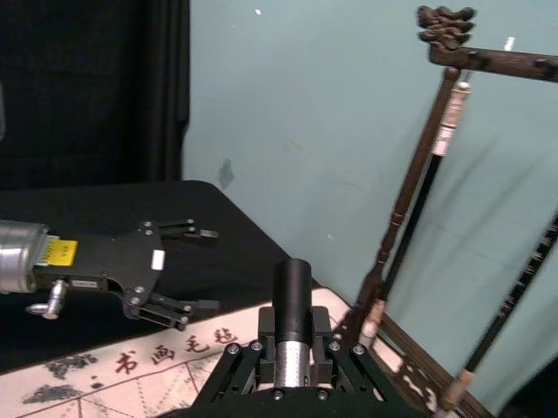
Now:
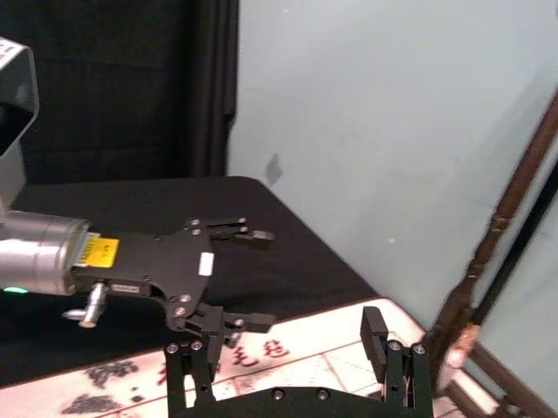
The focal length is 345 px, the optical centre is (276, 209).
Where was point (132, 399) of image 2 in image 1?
[92, 386]
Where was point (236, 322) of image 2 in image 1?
[184, 308]
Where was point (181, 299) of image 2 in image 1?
[136, 290]
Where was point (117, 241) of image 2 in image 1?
[75, 242]
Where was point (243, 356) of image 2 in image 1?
[195, 344]
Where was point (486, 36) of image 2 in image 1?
[395, 63]
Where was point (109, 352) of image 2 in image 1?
[69, 346]
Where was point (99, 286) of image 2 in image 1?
[60, 282]
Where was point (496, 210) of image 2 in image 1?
[395, 208]
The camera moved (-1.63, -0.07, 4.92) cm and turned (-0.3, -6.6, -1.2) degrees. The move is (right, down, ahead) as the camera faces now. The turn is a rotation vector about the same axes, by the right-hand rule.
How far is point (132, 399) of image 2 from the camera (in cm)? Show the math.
In image 1: (92, 386)
Lens distortion: small
Without the rotation = (92, 386) rotated by (0.3, 6.6, 1.2) degrees = (137, 371)
Shift in y = 371 − 399 = -28 px
Pixels from centre = 371 − 209 = 162 px
Depth = (focal length × move down − pixels from centre × move ahead) ÷ shift = (345 × (-0.07) − 162 × 4.92) ÷ (-28) = (-24.15 − 797.04) ÷ (-28) = -821.19 ÷ (-28) = 29.3 cm
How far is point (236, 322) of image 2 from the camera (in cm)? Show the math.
In image 1: (184, 308)
Lens distortion: small
Without the rotation = (184, 308) rotated by (0.3, 6.6, 1.2) degrees = (224, 302)
Shift in y = 302 − 322 = -20 px
Pixels from centre = 302 − 209 = 93 px
Depth = (focal length × move down − pixels from centre × move ahead) ÷ shift = (345 × (-0.07) − 93 × 4.92) ÷ (-20) = (-24.15 − 457.56) ÷ (-20) = -481.71 ÷ (-20) = 24.1 cm
